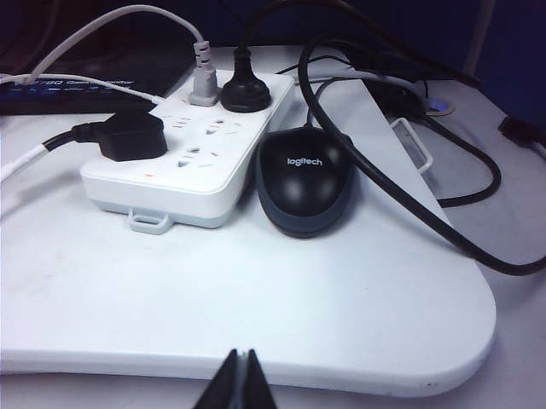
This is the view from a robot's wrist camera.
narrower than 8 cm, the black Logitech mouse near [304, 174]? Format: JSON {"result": true}
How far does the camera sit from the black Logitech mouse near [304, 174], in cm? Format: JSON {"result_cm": 21.8}
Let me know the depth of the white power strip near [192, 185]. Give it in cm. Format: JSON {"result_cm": 21.6}
